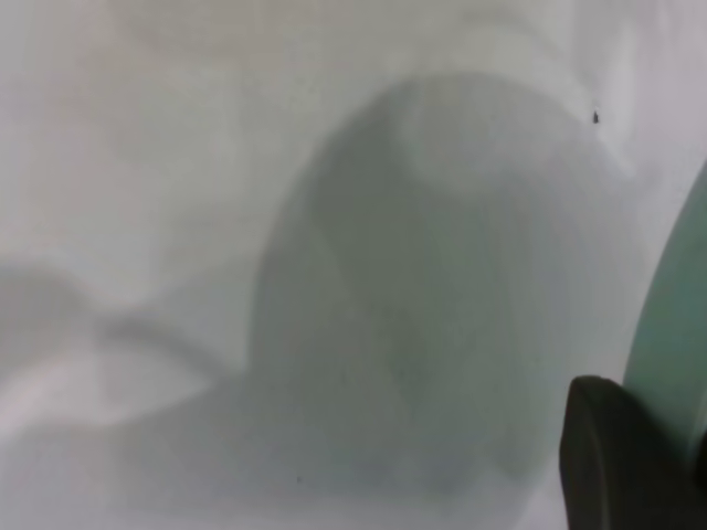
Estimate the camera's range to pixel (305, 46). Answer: Approximately 19.9 cm.
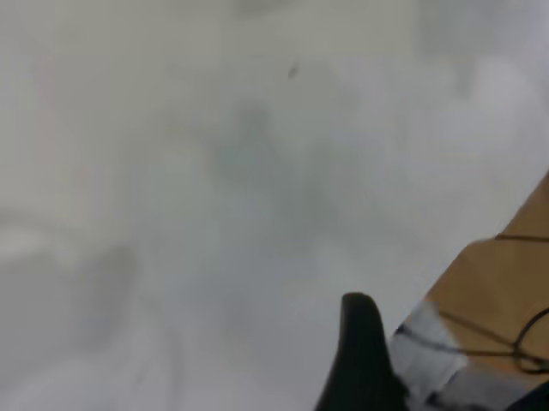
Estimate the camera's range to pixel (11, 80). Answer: Approximately 30.4 cm.
